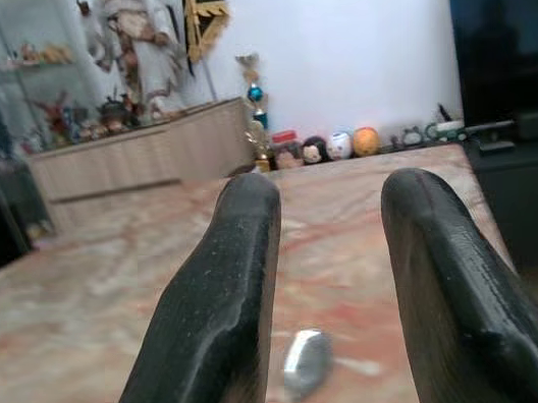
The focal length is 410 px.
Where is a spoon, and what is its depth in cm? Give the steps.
Pixel: (306, 363)
Edges: (283, 373), (327, 373)
Apparent size = 327 - 283 = 44 px
True size ~ 3.4 cm
Distance from the camera = focal length * true size / apparent size = 410 * 3.4 / 44 = 31.7 cm
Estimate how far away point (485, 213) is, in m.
0.536
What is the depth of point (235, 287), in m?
0.061
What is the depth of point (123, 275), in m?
0.608
